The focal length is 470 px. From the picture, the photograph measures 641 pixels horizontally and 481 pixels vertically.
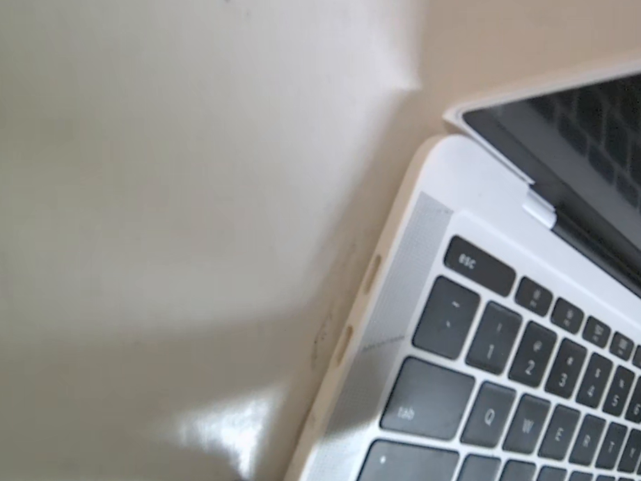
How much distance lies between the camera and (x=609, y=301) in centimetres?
13.8

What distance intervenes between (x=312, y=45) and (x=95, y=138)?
4.0cm

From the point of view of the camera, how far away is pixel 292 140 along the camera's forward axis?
90mm

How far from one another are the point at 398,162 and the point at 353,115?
1.5cm

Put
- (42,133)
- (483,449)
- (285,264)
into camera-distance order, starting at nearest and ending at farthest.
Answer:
(42,133), (285,264), (483,449)

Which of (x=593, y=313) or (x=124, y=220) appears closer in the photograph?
(x=124, y=220)

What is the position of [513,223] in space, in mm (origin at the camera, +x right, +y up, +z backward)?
(49, 4, -111)

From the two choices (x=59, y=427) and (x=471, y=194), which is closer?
(x=59, y=427)

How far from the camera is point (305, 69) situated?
8.9 cm

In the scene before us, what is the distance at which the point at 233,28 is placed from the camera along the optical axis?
82mm

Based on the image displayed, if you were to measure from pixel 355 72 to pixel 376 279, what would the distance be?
40mm

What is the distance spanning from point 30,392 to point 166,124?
0.145 feet

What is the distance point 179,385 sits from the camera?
9.0cm

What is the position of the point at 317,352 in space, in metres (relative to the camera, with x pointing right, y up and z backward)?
(0.000, -0.022, -0.099)

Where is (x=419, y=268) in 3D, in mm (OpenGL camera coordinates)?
(22, -6, -100)

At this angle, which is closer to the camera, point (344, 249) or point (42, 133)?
point (42, 133)

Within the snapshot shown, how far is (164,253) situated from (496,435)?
0.310 feet

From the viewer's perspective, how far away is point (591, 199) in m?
0.106

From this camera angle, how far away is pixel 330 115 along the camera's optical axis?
93 millimetres

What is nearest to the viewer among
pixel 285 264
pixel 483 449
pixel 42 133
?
pixel 42 133

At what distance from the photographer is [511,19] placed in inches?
4.36

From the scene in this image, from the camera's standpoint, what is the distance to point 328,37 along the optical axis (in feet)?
0.296
